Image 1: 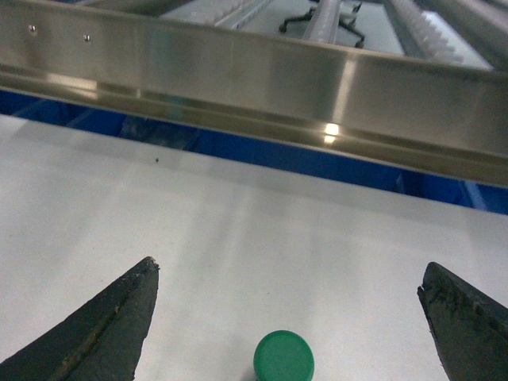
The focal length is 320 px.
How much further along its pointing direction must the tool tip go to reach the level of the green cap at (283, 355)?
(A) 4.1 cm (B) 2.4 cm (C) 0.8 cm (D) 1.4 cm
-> (A)
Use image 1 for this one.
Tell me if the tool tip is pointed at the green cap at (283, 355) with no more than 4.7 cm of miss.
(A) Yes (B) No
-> (B)
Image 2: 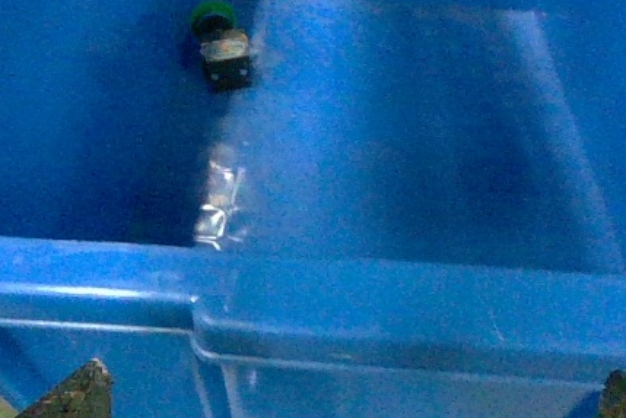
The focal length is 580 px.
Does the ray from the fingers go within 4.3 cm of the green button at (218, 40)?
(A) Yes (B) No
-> (B)
